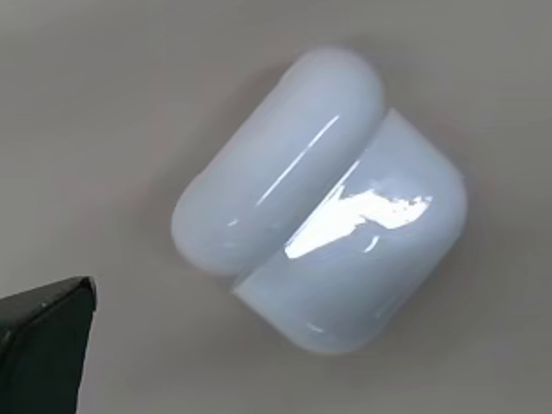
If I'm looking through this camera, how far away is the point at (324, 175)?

129 mm.

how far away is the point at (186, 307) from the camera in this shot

142 mm.

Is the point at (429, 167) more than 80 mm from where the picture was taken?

Yes.

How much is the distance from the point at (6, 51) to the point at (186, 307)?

63 mm.

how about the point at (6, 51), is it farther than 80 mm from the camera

Yes.

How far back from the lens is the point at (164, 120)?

149 mm.

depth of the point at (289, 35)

153 mm.

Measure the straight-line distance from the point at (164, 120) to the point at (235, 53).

20 mm.

